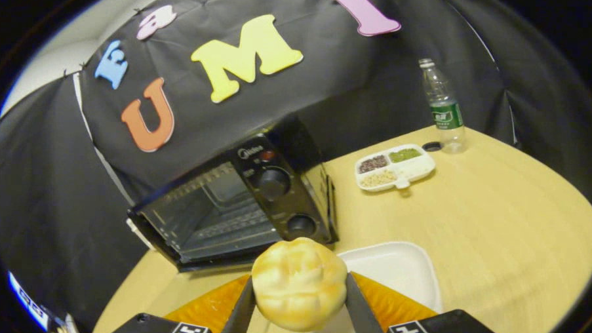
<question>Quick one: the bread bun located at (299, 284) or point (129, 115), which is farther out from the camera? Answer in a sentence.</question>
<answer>Between point (129, 115) and the bread bun located at (299, 284), the more distant from the lens is point (129, 115).</answer>
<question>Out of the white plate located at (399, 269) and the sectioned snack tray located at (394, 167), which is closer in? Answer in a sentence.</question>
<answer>Between the white plate located at (399, 269) and the sectioned snack tray located at (394, 167), the one that comes first in depth is the white plate.</answer>
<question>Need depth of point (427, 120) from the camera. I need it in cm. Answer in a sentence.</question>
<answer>The estimated depth of point (427, 120) from the camera is 58.8 centimeters.</answer>
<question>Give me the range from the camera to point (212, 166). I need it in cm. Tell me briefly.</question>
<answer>Point (212, 166) has a depth from the camera of 23.5 centimeters.</answer>
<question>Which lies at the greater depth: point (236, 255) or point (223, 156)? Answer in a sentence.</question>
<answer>Of the pair point (236, 255) and point (223, 156), the one farther out is point (236, 255).</answer>
